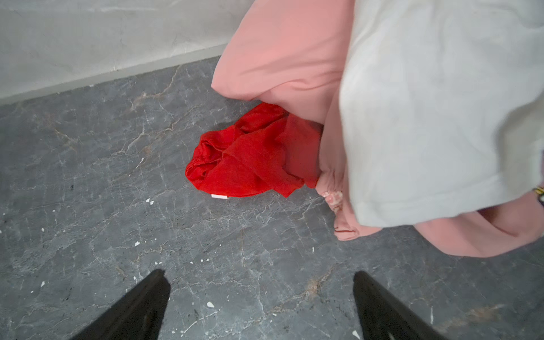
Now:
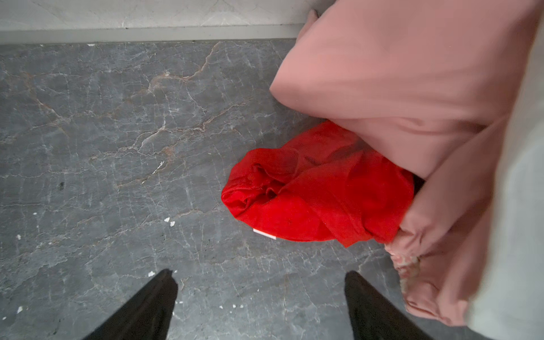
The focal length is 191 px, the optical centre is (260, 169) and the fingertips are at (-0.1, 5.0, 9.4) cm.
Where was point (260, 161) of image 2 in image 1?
[208, 139]
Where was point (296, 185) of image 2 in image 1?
[232, 149]
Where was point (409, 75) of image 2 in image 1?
[296, 51]
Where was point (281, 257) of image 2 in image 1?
[237, 216]
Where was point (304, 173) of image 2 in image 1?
[237, 139]
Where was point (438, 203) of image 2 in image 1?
[332, 138]
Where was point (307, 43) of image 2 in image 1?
[231, 46]
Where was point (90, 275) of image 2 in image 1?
[92, 251]
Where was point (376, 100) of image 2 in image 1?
[275, 73]
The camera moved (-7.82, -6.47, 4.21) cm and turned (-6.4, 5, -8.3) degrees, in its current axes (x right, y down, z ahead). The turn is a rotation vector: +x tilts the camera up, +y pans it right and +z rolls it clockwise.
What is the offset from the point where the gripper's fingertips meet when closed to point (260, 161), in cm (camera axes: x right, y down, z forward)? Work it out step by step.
Same point in image 1: (208, 139)
Lens distortion: small
With the camera's turn undone = (208, 139) rotated by (6.4, -5, 8.3) degrees = (195, 107)
Shift in x = 195 − 260 = -65 px
Pixels from centre = 195 − 260 = -65 px
Depth = (focal length × move right − pixels from centre × move ahead) / shift = (191 × (-7.82) − (-65) × 4.21) / (-65) = (-1493.62 − (-273.65)) / (-65) = -1219.97 / (-65) = 18.8 cm
Right of the camera = (x − centre x) × depth / focal length = (260 − 260) × 18.8 / 191 = 0.0 cm
Down from the camera = (y − centre y) × depth / focal length = (161 − 169) × 18.8 / 191 = -0.8 cm
Offset = (right, down, depth) − fingertips = (0.0, -0.8, 18.8) − (-0.1, 5.0, 9.4) = (0.1, -5.8, 9.4) cm
Between the fingers? no
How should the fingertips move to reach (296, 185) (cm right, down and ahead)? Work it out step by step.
Same point in image 1: (232, 149)
Lens distortion: small
With the camera's turn undone = (232, 149) rotated by (6.4, -5, 8.3) degrees = (219, 121)
Shift in x = 219 − 296 = -77 px
Pixels from centre = 219 − 260 = -41 px
Depth = (focal length × move right − pixels from centre × move ahead) / shift = (191 × (-7.82) − (-41) × 4.21) / (-77) = (-1493.62 − (-172.61)) / (-77) = -1321.01 / (-77) = 17.2 cm
Right of the camera = (x − centre x) × depth / focal length = (296 − 260) × 17.2 / 191 = 3.2 cm
Down from the camera = (y − centre y) × depth / focal length = (185 − 169) × 17.2 / 191 = 1.4 cm
Offset = (right, down, depth) − fingertips = (3.2, 1.4, 17.2) − (-0.1, 5.0, 9.4) = (3.3, -3.6, 7.8) cm
Between the fingers? no
